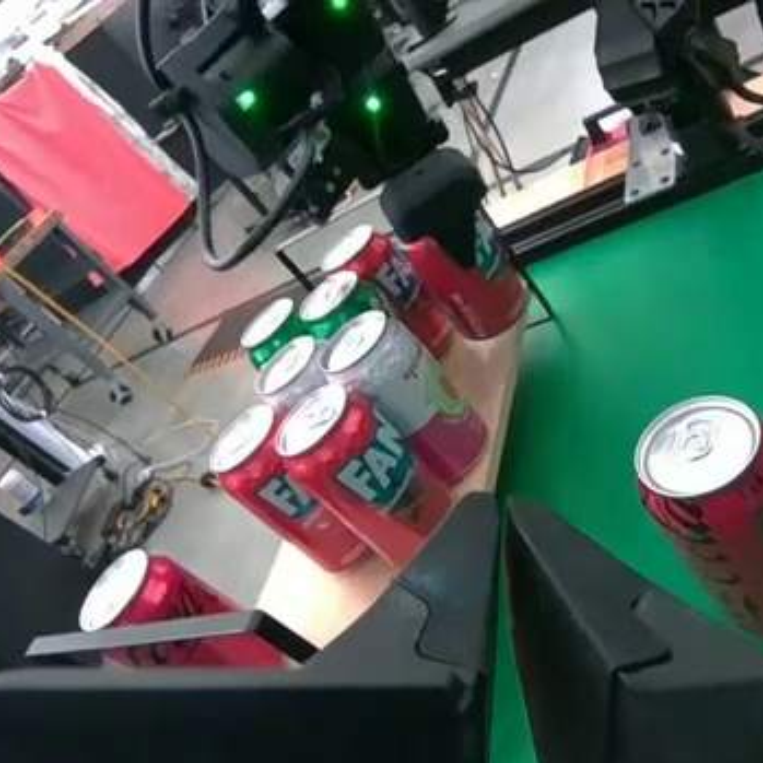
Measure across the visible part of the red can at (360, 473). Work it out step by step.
True span ≈ 6.0 cm
Opposite edges: (330, 508), (398, 431)
Span in pixels = sqrt((398 - 330)^2 + (508 - 431)^2) = 103 px
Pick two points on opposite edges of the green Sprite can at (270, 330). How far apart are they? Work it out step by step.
True span ≈ 5.0 cm
Opposite edges: (245, 351), (293, 313)
Span in pixels = sqrt((293 - 245)^2 + (351 - 313)^2) = 61 px
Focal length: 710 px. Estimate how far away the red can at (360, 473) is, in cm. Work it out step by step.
Depth = focal length * true span / span in pixels = 710 * 6.0 / 103 = 41.4 cm
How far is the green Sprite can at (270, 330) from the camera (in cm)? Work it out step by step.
Depth = focal length * true span / span in pixels = 710 * 5.0 / 61 = 58.2 cm
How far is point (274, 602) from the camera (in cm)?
53.2
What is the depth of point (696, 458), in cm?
29.6
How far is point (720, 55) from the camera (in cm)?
58.9
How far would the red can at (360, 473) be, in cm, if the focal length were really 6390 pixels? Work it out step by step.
Depth = focal length * true span / span in pixels = 6390 * 6.0 / 103 = 372.2 cm
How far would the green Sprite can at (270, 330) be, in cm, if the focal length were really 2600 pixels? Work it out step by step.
Depth = focal length * true span / span in pixels = 2600 * 5.0 / 61 = 213.1 cm
